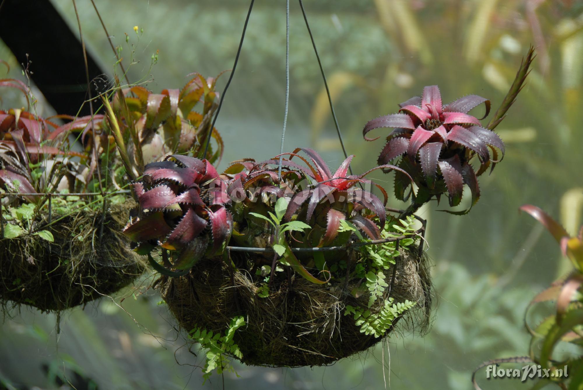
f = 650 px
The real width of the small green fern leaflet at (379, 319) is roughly 48 mm.
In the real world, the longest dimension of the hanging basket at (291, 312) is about 352 mm.
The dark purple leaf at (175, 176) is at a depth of 783 mm.
